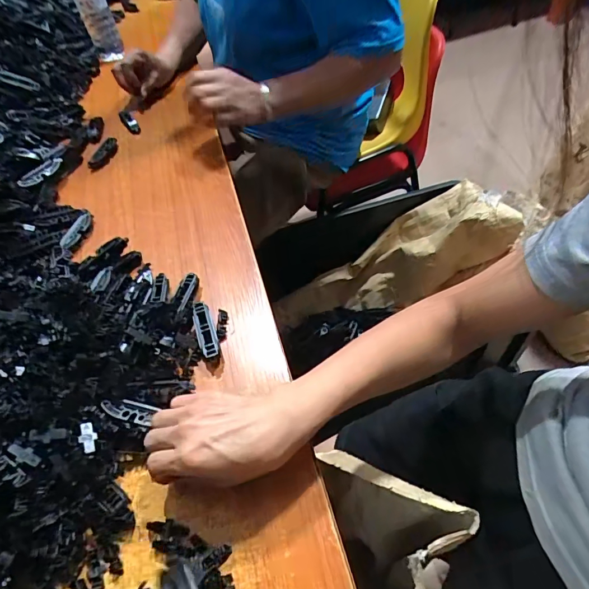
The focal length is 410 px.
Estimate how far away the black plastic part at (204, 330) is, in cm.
43.9
